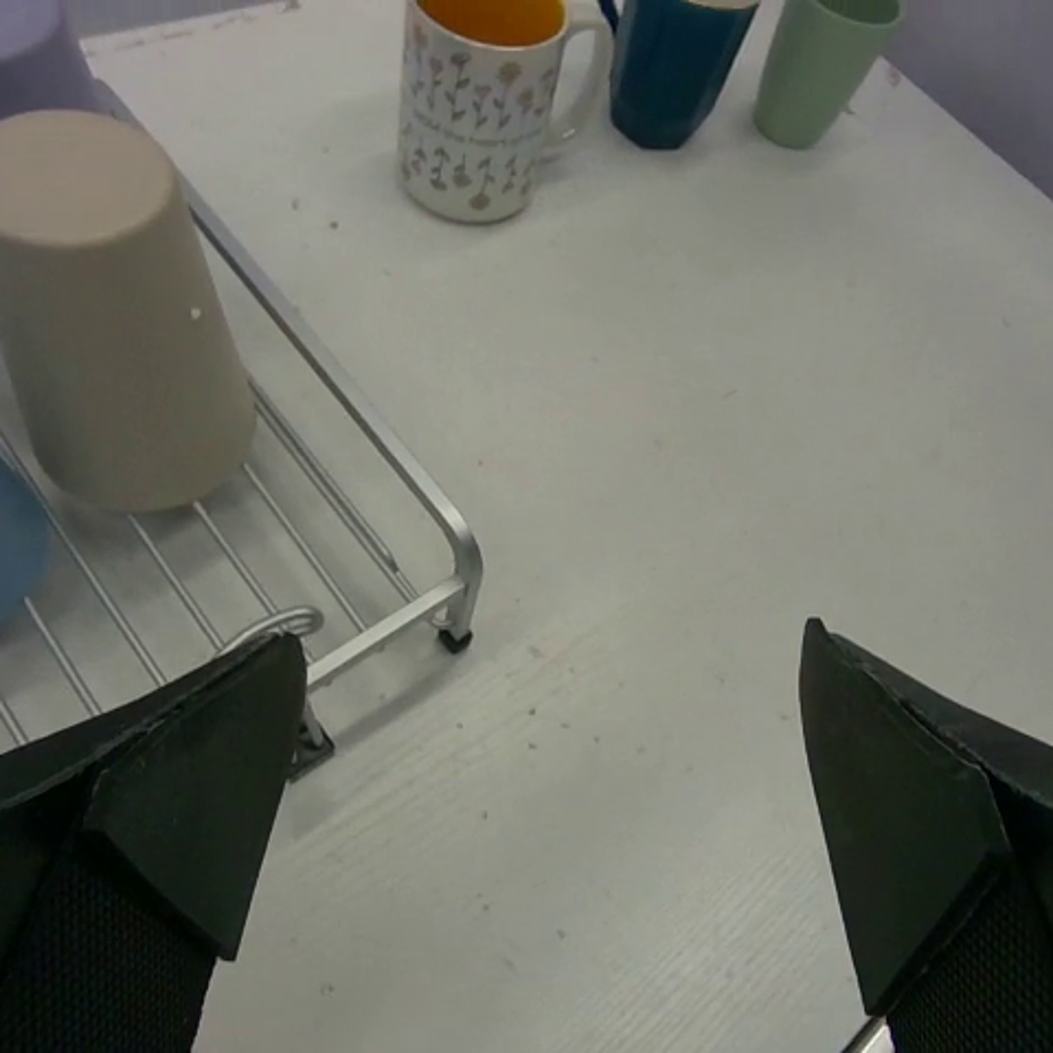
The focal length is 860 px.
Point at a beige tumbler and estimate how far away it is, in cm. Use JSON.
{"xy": [128, 378], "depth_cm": 28.4}
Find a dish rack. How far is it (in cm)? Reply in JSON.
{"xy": [84, 641], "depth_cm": 35.6}
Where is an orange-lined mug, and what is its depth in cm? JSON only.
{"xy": [479, 130], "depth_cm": 46.4}
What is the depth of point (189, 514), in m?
0.40
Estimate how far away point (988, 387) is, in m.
0.56
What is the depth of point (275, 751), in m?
0.14
